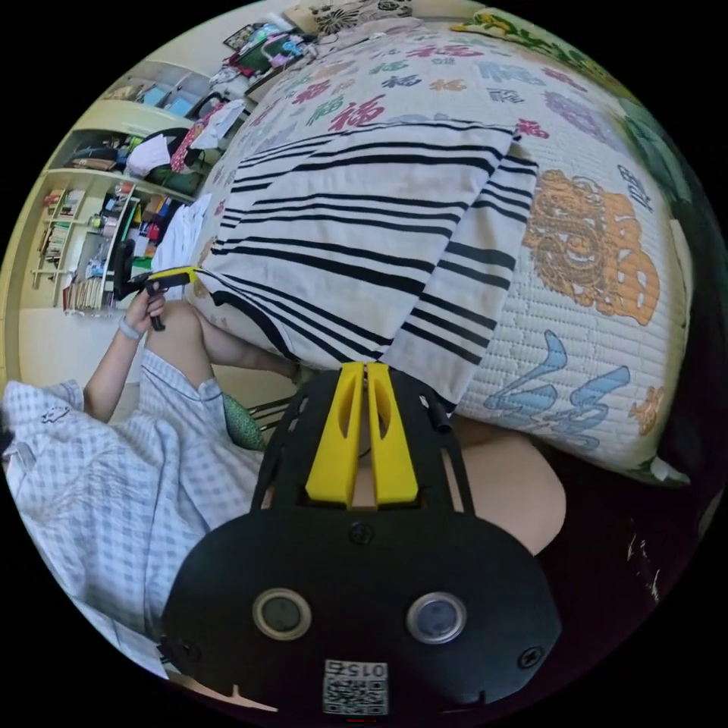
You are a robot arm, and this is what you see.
Operator: Guess how far the point at [482, 266] is from the lens.
Robot: It's roughly 16.3 centimetres from the lens.
Operator: Compute the norm of the vector from the point at [478, 330] to the point at [410, 198].
Robot: Around 15.9 centimetres.
Operator: The point at [517, 368] nearer to the lens than the point at [307, 470]? Write 1 for yes and 0 for no.
Robot: 0
